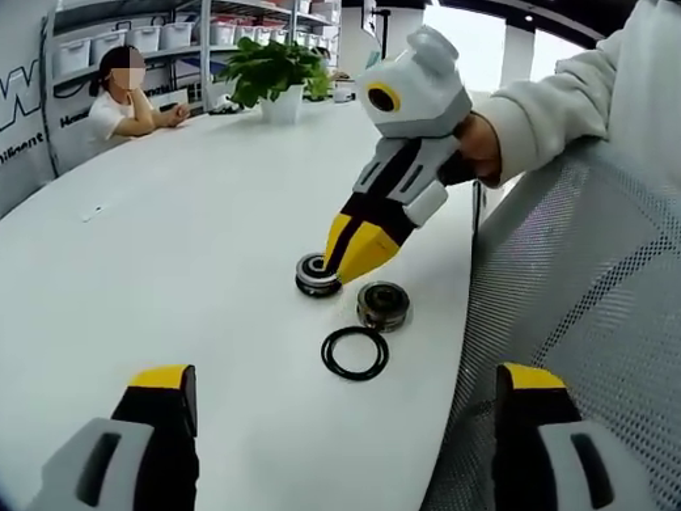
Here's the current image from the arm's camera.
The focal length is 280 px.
Does the photo show a bare wheel? Answer yes or no. Answer: Yes.
From the camera, how far is the tape measure at (291, 406)? Answer: Not found.
